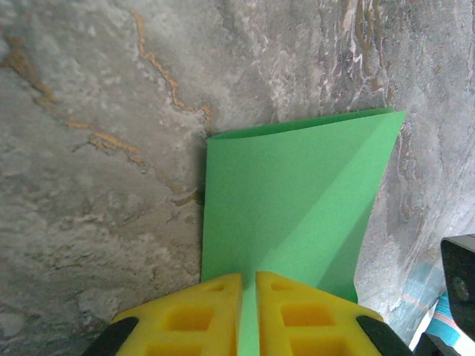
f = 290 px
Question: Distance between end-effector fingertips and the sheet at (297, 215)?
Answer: 1.2 inches

